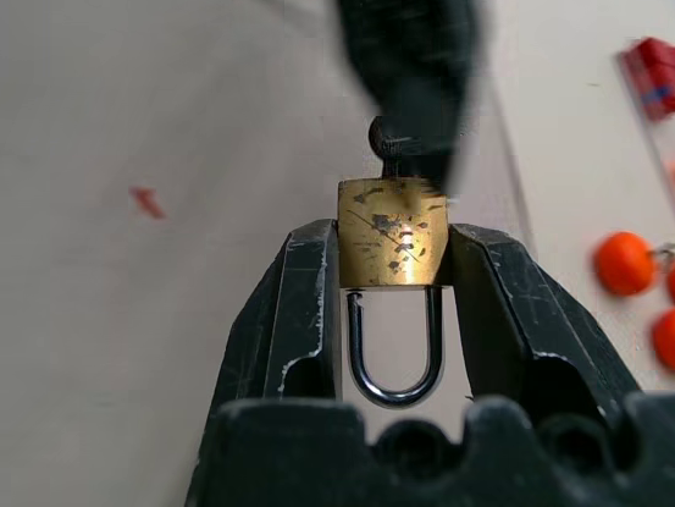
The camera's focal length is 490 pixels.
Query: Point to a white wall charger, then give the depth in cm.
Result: I don't see any white wall charger in this image.
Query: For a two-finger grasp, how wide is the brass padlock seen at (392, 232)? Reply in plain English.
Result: Something like 2.3 centimetres.
